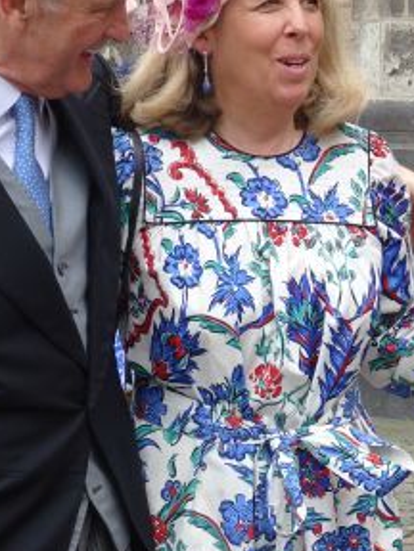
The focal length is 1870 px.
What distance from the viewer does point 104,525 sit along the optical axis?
2.88m

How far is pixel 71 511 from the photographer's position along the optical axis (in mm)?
2767

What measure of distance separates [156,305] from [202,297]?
85 mm

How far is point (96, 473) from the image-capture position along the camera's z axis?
2866 mm

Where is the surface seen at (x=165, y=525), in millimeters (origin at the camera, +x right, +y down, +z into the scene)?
(-69, 416, 3102)

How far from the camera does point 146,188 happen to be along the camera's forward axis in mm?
3174

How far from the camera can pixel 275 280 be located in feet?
10.2

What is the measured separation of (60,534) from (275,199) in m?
0.75

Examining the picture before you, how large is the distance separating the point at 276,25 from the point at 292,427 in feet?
2.23

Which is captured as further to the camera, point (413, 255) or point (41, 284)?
point (413, 255)

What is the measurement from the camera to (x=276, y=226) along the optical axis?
317 cm

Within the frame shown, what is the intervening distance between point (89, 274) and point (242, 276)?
0.34 metres

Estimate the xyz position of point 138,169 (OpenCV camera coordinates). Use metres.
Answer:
(-0.11, -0.18, 3.14)

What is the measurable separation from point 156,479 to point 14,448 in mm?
455

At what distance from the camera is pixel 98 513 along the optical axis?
2865 mm

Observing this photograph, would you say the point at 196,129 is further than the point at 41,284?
Yes

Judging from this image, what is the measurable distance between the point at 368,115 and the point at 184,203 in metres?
7.48

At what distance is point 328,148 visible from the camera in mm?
3300

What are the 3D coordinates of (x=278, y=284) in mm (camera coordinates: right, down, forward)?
(120, 14, 3110)

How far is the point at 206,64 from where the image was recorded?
3.29 metres
